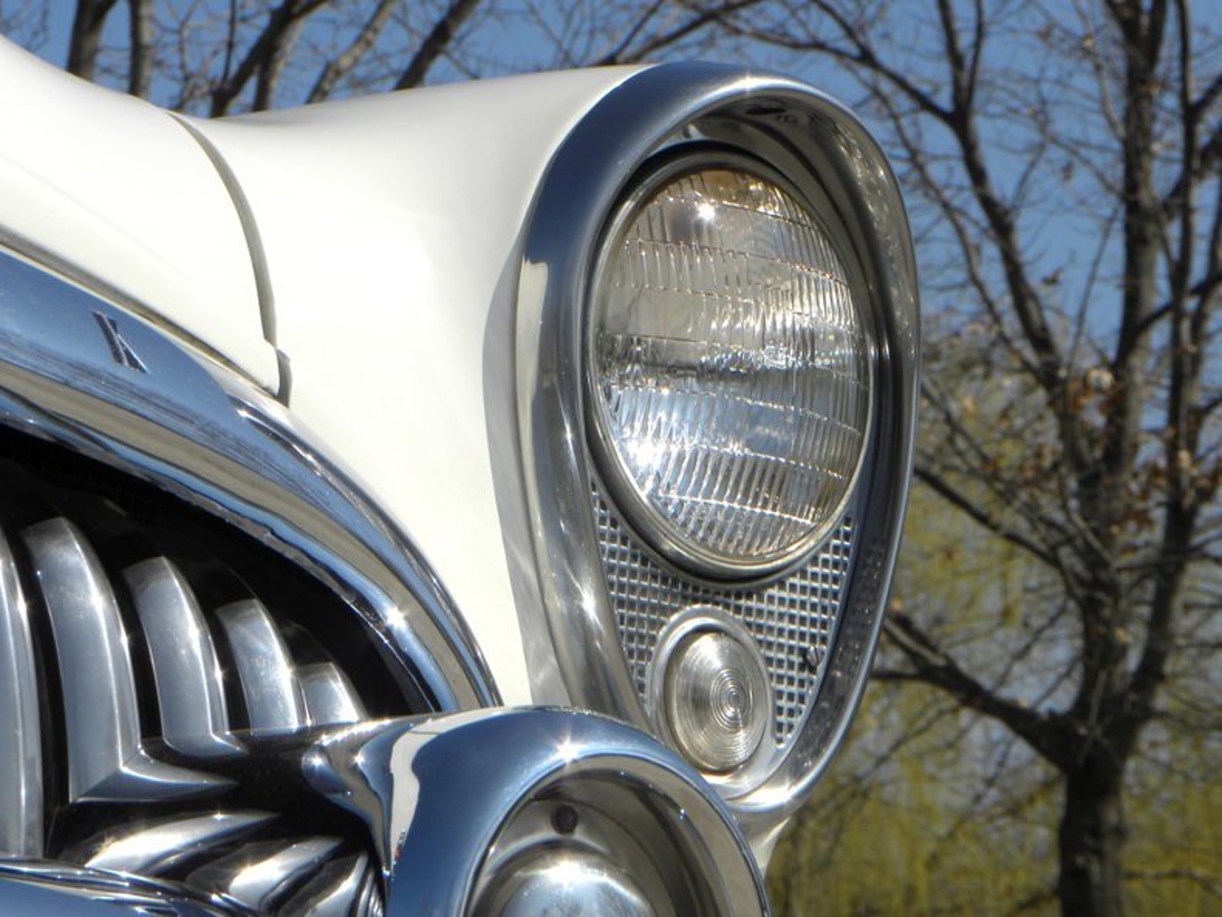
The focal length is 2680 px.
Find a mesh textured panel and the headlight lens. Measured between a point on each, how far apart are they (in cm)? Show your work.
Mesh textured panel: at (761, 610), depth ~ 121.2 cm
Headlight lens: at (726, 367), depth ~ 118.3 cm
Offset across the image ~ 11.0 cm
Depth offset = 121.2 - 118.3 = 2.9 cm
Distance = sqrt(offset across the image**2 + depth offset**2) = sqrt(11.0**2 + 2.9**2) = 11.4 cm
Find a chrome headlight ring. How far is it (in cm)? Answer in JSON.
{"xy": [566, 393], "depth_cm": 114.0}
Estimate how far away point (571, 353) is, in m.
1.141
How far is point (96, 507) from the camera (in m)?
1.010
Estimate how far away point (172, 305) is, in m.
1.032
